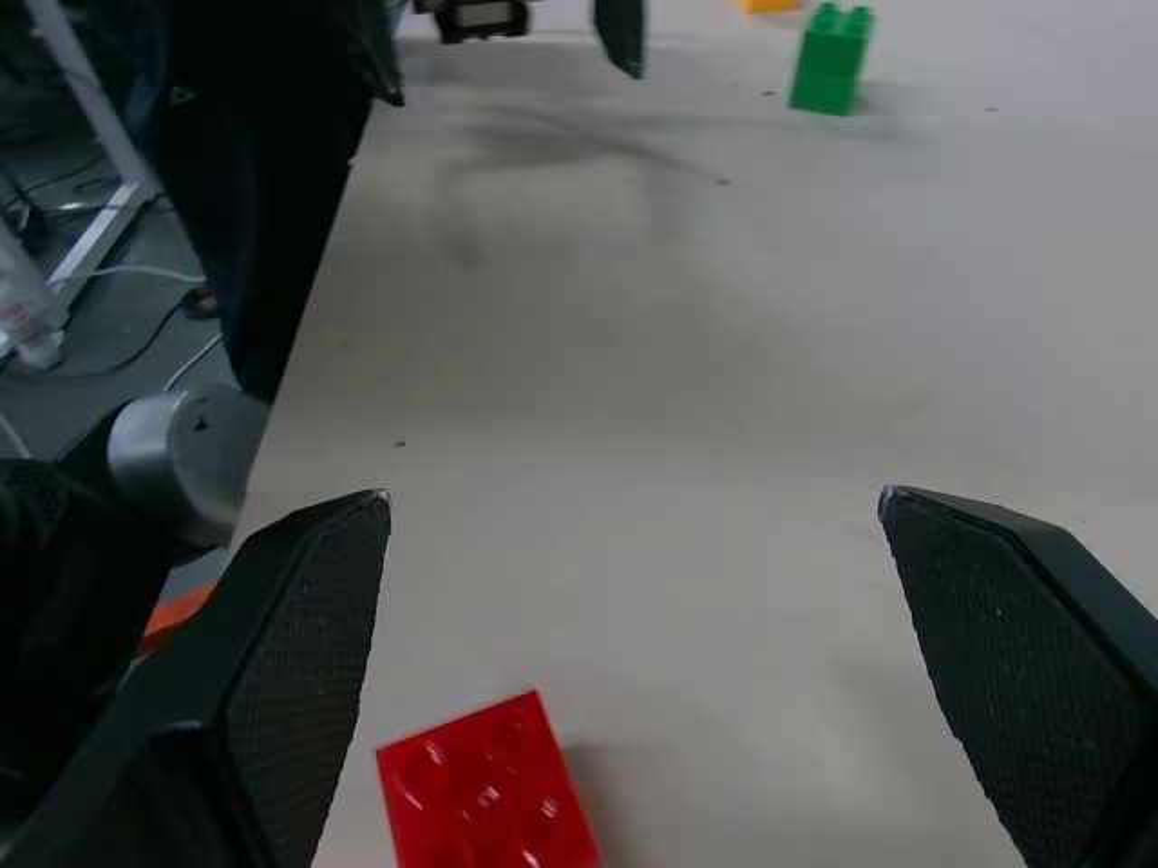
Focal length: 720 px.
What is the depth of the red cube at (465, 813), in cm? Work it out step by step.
Actual size ≈ 2.9 cm
Edges: (392, 840), (571, 776)
Size in the image = sqrt((571 - 392)^2 + (840 - 776)^2) = 190 px
Depth = focal length * actual size / size in the image = 720 * 2.9 / 190 = 11.0 cm
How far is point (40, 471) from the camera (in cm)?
29.7
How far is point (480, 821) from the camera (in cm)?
11.0
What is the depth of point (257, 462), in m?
0.210
